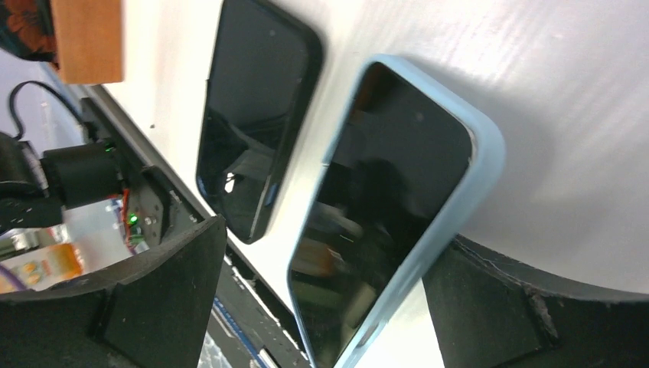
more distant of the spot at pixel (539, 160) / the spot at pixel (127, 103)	the spot at pixel (127, 103)
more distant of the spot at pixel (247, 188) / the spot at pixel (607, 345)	the spot at pixel (247, 188)
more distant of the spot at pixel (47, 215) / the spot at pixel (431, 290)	the spot at pixel (47, 215)
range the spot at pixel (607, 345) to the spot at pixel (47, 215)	390 mm
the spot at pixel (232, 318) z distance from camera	302 mm
